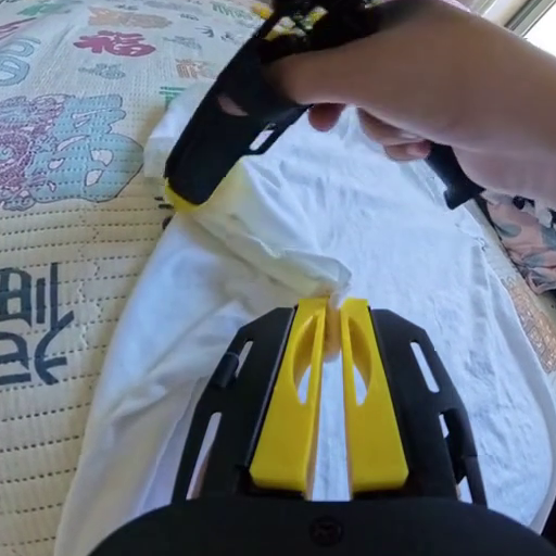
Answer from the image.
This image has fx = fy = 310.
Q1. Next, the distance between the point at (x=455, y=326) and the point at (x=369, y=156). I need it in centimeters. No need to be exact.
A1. That's roughly 32 centimeters.

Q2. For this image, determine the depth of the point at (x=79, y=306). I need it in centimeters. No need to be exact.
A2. I'd say 18 centimeters.

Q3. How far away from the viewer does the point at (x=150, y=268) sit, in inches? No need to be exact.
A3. The depth is 8 inches.

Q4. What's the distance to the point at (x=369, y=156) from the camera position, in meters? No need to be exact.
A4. The point at (x=369, y=156) sits about 0.48 meters away.

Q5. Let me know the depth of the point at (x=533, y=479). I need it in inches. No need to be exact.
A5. Somewhere near 9 inches.

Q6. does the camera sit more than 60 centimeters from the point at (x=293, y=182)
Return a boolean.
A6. False

